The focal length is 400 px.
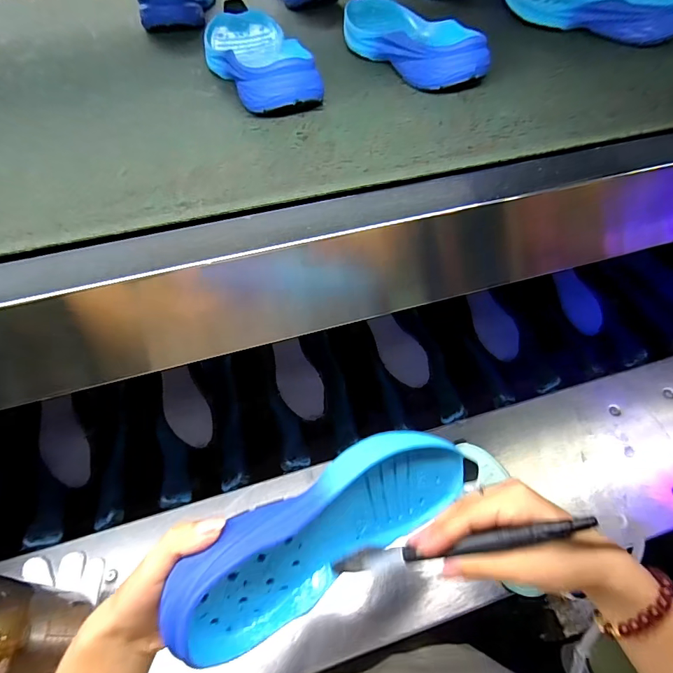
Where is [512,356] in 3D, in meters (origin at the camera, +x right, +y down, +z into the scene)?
(0.336, 0.039, 0.741)

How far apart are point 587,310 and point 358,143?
647mm

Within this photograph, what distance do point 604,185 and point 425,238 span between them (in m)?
0.424

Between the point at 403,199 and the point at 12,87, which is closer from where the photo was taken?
the point at 403,199

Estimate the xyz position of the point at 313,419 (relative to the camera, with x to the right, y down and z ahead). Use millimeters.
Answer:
(-36, 143, 693)

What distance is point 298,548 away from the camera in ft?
0.942

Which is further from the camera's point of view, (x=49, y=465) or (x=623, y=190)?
(x=623, y=190)

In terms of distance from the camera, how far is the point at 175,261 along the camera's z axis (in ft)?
0.915

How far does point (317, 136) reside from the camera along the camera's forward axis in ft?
1.235

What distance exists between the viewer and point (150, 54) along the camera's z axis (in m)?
0.524

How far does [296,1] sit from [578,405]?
73.9 cm

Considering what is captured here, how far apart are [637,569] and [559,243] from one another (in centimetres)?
74.9

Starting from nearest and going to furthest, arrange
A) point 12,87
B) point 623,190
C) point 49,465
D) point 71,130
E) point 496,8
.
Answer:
1. point 71,130
2. point 12,87
3. point 496,8
4. point 49,465
5. point 623,190

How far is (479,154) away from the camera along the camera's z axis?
1.116 feet

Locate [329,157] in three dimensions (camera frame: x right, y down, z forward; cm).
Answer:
(-0.4, -15.0, 34.9)

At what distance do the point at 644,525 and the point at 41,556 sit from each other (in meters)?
0.812

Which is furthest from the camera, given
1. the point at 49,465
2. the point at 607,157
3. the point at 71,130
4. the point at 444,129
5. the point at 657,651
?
the point at 49,465

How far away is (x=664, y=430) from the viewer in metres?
0.599

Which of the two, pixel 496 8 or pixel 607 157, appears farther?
pixel 496 8

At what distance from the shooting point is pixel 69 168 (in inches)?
14.51

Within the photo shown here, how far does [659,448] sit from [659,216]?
0.481 metres

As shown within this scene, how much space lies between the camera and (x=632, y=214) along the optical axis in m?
0.791

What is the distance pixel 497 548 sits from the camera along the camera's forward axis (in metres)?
0.250
